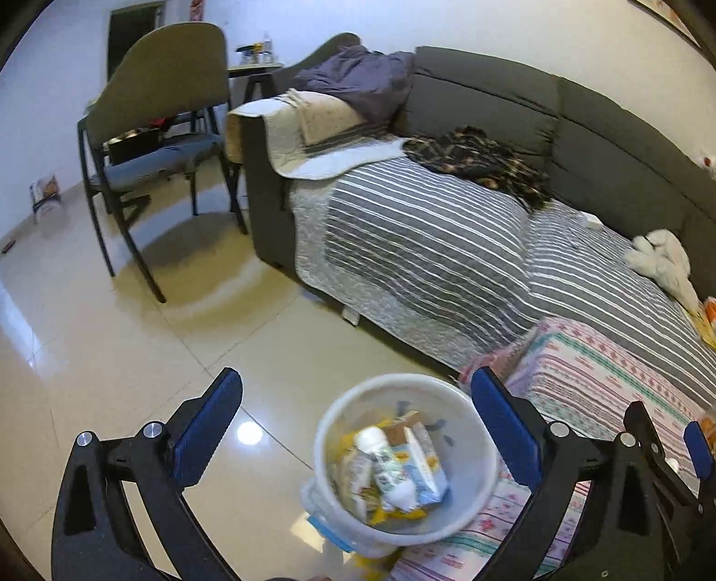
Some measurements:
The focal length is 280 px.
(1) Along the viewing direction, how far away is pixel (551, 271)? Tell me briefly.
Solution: 409 mm from the camera.
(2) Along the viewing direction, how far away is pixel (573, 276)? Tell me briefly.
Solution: 389 mm from the camera.
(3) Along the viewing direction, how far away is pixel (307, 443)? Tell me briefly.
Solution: 517 mm from the camera.
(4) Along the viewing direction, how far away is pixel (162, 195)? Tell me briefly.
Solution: 1368 mm from the camera.
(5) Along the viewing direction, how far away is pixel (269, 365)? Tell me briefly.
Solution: 646 mm from the camera.
